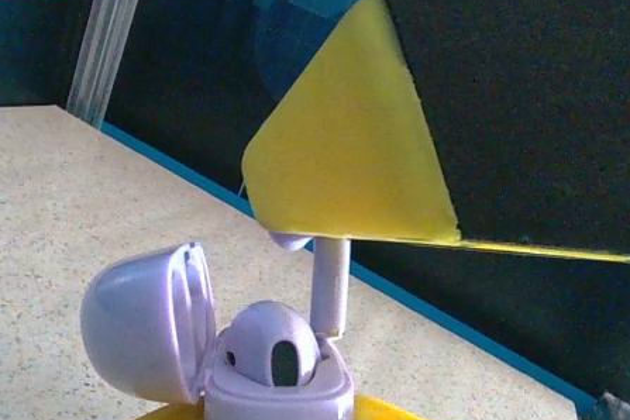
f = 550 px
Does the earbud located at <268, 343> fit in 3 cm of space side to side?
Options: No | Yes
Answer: Yes
